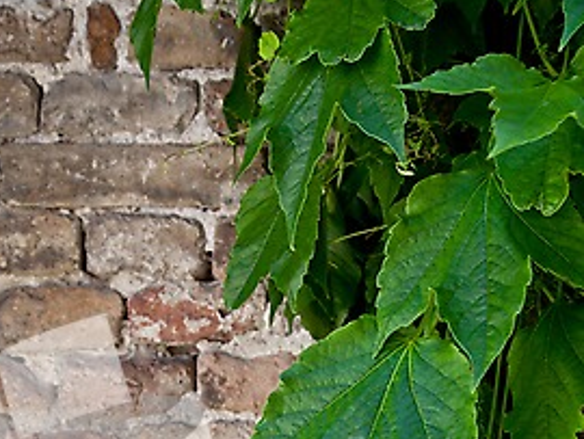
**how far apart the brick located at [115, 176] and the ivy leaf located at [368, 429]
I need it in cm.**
~65.2 cm

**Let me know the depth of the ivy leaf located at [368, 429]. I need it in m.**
~1.354 m

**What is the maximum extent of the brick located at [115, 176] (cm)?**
~24.4 cm

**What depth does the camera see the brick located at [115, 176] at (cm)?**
~190.1 cm

